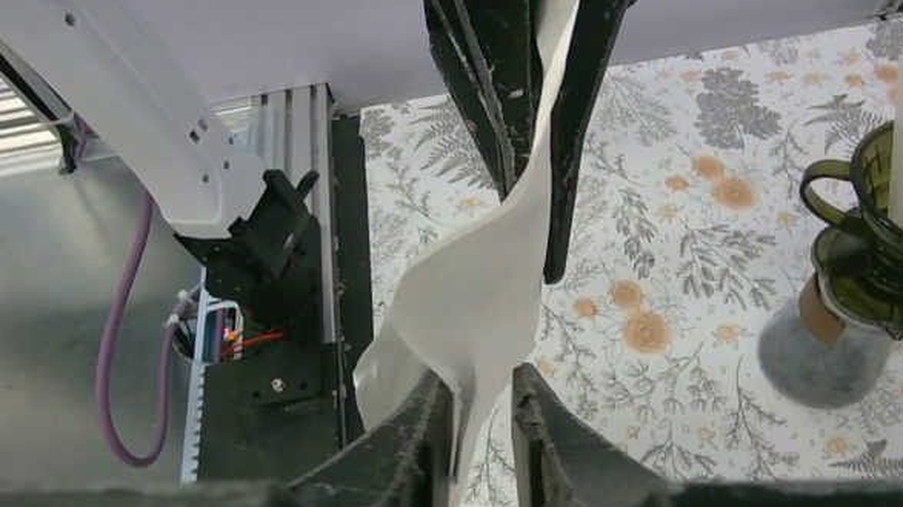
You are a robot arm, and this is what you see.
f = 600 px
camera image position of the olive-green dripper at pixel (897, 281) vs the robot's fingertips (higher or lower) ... higher
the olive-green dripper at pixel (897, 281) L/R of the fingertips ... right
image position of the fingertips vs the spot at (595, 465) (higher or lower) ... higher
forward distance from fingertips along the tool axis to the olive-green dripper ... 6.0 in
